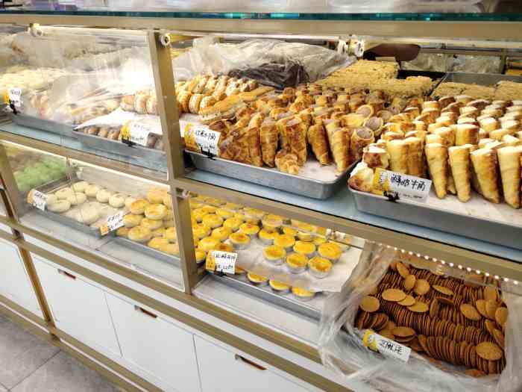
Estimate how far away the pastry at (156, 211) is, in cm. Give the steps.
Endpoints: (144, 212), (167, 212)
Real size: about 8.2 cm
Size in the image = 167 - 144 = 23 px
Focal length: about 440 px
Distance = focal length * real size / size in the image = 440 * 8.2 / 23 = 156.9 cm
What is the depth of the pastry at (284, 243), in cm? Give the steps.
Endpoints: (275, 236), (293, 245)
Real size: about 6.6 cm
Size in the image = sqrt((293 - 275)^2 + (245 - 236)^2) = 20 px
Distance = focal length * real size / size in the image = 440 * 6.6 / 20 = 145.2 cm
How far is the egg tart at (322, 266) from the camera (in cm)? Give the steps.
Endpoints: (308, 265), (333, 265)
Real size: about 7.2 cm
Size in the image = 333 - 308 = 25 px
Distance = focal length * real size / size in the image = 440 * 7.2 / 25 = 126.7 cm
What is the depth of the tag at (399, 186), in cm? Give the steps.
Endpoints: (373, 180), (429, 193)
Real size: about 10.4 cm
Size in the image = sqrt((429 - 373)^2 + (193 - 180)^2) = 57 px
Distance = focal length * real size / size in the image = 440 * 10.4 / 57 = 80.3 cm
